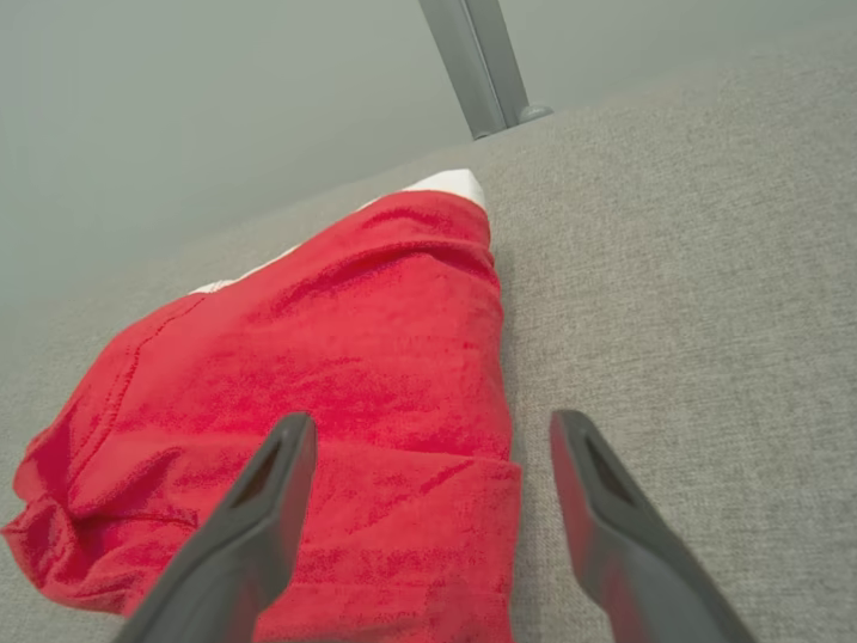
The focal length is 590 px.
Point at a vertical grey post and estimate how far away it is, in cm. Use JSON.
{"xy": [493, 62], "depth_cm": 61.7}
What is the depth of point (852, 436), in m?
0.150
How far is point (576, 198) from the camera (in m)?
0.266
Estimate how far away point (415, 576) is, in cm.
14.0
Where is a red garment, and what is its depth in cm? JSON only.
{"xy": [349, 337], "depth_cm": 19.2}
